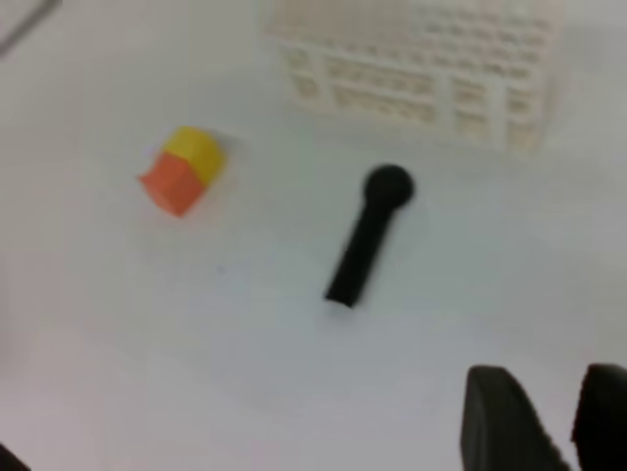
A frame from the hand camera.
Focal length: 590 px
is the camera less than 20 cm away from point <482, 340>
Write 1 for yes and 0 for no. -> 0
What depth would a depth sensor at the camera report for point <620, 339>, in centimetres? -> about 33.1 cm
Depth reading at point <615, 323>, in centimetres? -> about 33.6 cm
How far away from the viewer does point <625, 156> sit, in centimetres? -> about 39.4 cm
